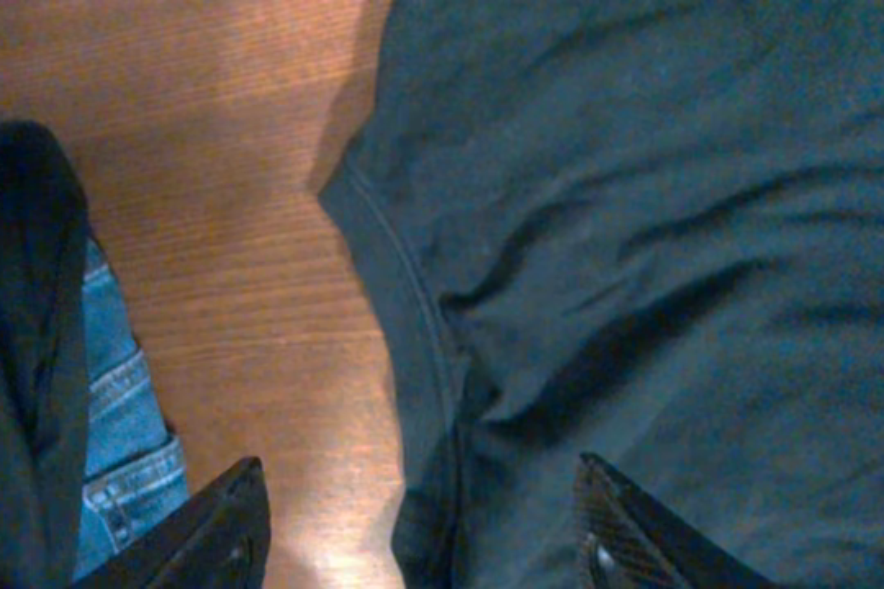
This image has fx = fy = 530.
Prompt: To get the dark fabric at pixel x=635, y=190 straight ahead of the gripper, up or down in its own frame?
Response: Up.

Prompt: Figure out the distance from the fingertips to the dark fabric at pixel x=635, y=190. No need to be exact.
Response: Approx. 145 mm.

